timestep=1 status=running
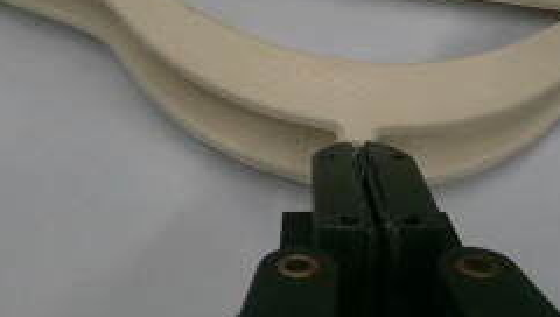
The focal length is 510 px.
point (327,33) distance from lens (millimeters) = 150
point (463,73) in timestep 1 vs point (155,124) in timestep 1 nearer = point (463,73) in timestep 1
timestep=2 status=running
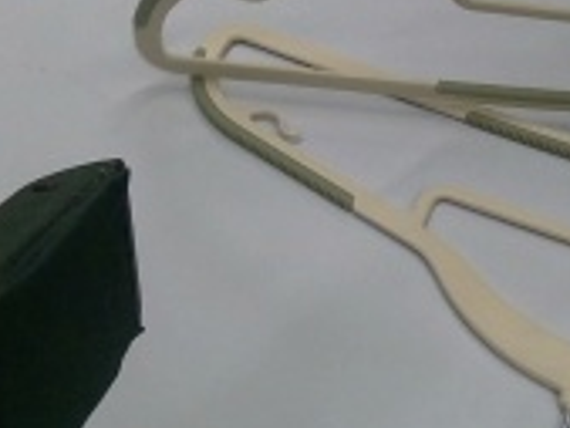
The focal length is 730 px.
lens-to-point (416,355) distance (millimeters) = 255
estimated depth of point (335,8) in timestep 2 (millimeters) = 387
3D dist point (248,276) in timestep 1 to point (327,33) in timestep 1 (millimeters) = 74
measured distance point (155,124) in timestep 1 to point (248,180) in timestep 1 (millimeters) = 33
